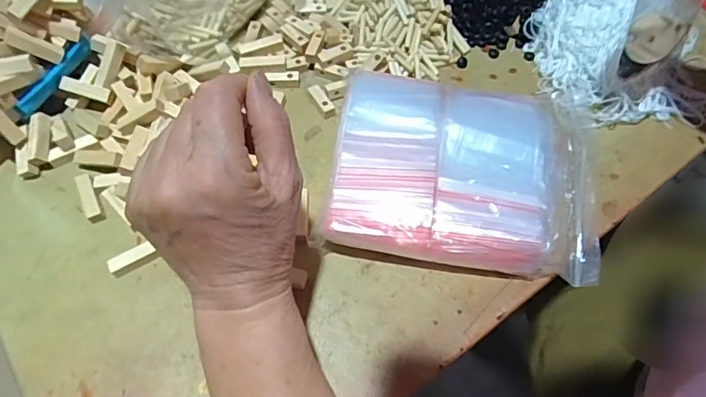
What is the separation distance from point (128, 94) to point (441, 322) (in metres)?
0.31

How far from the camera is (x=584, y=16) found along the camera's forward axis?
0.45 m

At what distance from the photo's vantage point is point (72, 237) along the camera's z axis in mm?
373

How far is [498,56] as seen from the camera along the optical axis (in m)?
0.47

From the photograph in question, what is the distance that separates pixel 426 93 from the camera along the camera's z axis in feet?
1.35

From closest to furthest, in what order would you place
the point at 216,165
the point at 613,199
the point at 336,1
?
the point at 216,165
the point at 613,199
the point at 336,1

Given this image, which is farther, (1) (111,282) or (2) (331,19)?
(2) (331,19)

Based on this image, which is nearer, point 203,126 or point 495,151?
point 203,126

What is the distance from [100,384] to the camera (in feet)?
1.06

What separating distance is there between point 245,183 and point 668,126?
381mm

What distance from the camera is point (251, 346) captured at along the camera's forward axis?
0.26m

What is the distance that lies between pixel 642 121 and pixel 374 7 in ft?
0.85

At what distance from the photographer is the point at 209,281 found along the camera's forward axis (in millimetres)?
256

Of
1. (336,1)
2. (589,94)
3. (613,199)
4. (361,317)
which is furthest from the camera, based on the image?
(336,1)

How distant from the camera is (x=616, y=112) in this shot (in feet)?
1.39

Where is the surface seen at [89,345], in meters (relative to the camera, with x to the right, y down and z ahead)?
(-0.177, 0.099, 0.334)

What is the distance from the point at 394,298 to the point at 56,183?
0.28 m

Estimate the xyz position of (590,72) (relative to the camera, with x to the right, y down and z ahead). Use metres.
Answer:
(0.210, -0.111, 0.439)

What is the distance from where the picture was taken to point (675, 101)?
434mm

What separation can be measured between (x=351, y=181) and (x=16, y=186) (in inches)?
10.46

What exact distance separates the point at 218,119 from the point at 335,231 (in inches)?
5.51

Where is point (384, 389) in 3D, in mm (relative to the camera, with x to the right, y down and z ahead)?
(21, 124, 323)

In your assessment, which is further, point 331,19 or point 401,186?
point 331,19
